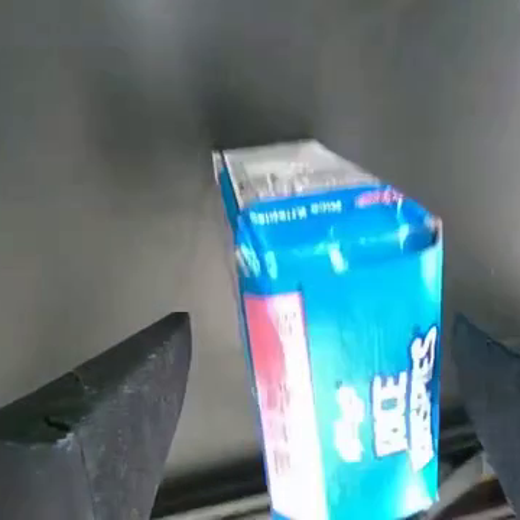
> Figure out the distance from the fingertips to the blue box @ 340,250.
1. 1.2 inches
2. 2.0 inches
1. 1.2 inches
